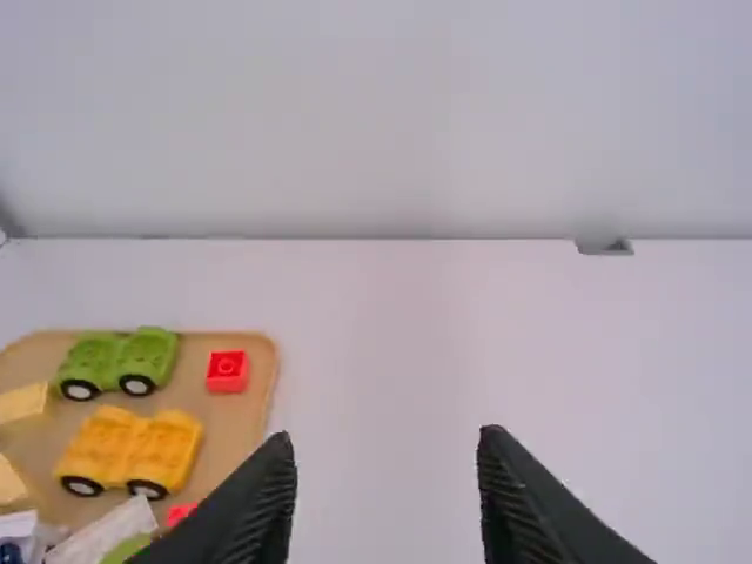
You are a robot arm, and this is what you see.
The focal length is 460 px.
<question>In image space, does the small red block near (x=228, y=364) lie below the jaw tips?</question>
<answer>no</answer>
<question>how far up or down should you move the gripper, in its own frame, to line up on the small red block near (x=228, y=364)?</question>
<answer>down: 167 mm</answer>
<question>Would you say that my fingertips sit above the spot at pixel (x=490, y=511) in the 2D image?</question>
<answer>yes</answer>
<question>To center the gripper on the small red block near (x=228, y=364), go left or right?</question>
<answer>left</answer>
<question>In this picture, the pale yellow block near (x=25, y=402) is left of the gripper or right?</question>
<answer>left</answer>
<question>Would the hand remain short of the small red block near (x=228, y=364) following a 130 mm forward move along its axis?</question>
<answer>yes</answer>
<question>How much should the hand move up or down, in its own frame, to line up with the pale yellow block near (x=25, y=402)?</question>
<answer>down: 179 mm</answer>
